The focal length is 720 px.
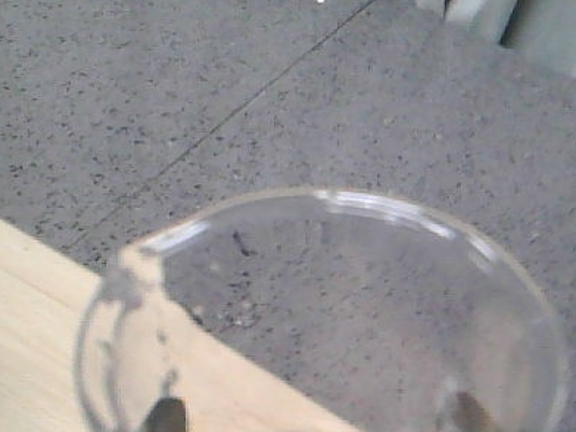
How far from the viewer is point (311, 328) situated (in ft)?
0.336

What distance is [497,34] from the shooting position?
476 millimetres

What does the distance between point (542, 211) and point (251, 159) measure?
0.486ft

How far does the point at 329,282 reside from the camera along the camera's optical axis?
0.328ft

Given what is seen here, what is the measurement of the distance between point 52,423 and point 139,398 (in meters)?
0.156

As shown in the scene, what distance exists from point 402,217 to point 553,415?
29 millimetres

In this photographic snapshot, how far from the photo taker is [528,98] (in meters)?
0.435

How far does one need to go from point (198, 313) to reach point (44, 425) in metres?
0.148

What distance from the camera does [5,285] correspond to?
0.248m

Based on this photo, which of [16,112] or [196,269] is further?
[16,112]

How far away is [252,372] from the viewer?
3.88 inches

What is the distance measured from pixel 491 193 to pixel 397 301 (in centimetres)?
27.9

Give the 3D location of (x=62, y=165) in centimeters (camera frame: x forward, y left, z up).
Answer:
(32.0, 9.7, 2.1)

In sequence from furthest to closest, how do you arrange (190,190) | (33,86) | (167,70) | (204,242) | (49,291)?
(167,70)
(33,86)
(190,190)
(49,291)
(204,242)

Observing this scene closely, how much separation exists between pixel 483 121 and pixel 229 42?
0.495 ft

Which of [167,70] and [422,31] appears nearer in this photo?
[167,70]

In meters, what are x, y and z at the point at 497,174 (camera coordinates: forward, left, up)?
(0.374, -0.109, 0.022)

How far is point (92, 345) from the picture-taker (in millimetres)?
65

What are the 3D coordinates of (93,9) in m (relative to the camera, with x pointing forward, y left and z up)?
(0.413, 0.107, 0.114)

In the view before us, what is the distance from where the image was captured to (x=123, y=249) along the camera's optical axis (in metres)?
0.292

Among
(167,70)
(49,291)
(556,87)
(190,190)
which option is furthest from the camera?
(556,87)

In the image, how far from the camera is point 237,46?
41.4cm

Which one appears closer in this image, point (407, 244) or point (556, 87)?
point (407, 244)
